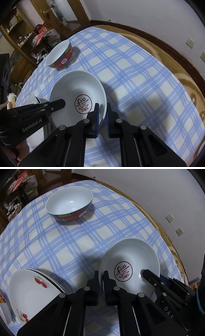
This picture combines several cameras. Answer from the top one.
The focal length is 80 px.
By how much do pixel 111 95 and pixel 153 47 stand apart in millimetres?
202

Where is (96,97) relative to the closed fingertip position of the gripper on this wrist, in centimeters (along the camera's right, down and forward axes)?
(-1.1, -1.4, 1.2)

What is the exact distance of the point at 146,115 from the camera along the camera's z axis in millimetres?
114

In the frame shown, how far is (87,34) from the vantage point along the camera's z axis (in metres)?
0.302

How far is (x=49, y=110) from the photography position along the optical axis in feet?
0.345

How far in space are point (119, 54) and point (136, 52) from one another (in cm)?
5.0

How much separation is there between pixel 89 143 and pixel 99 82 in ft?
0.368

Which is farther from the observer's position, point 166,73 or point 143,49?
point 143,49

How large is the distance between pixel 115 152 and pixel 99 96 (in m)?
0.106

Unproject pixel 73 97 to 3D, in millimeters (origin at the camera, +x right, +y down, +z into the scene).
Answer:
(-61, 26, 159)

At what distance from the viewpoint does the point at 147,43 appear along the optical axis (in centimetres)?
20.2

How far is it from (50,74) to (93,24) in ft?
6.407

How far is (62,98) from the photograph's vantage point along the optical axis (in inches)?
5.90

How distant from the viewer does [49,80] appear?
22.0cm

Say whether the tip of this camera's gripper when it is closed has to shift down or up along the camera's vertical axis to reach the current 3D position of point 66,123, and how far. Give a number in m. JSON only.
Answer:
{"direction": "down", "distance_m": 0.037}

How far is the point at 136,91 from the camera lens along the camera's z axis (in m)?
0.137

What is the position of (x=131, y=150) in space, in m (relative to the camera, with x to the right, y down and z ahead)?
(0.021, 0.047, 0.040)

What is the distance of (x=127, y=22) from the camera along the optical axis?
0.834m

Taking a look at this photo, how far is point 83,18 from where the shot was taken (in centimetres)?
136.3

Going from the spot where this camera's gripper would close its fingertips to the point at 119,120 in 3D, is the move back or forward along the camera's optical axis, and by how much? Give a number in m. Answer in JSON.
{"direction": "back", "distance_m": 0.050}

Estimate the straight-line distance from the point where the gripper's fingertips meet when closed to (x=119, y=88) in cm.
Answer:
4.9

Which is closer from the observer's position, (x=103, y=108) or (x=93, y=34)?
(x=103, y=108)

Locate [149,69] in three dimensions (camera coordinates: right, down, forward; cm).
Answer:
(11.1, -3.8, 15.9)

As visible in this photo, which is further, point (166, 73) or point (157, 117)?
point (166, 73)

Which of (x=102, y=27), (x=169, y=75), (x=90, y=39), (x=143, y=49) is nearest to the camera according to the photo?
(x=169, y=75)

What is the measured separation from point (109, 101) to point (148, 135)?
3.89 inches

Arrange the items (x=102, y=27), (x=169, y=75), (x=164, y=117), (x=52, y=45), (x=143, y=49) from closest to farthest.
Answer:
(x=164, y=117)
(x=169, y=75)
(x=143, y=49)
(x=102, y=27)
(x=52, y=45)
